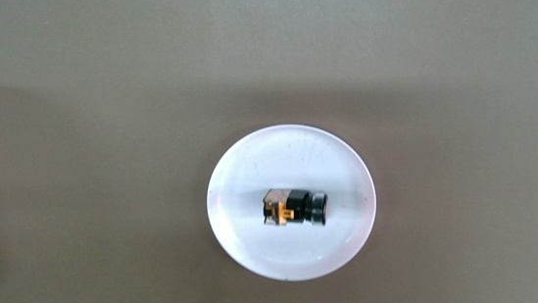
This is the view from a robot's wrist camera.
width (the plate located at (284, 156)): 18.6 centimetres
